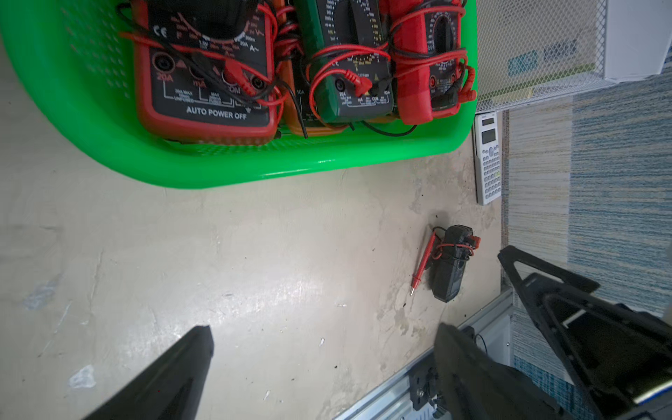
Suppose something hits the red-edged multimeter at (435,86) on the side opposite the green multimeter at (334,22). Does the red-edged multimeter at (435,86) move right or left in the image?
Left
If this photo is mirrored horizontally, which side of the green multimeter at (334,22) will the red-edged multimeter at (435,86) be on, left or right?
Left
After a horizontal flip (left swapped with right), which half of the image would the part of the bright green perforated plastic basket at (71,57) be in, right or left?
Right
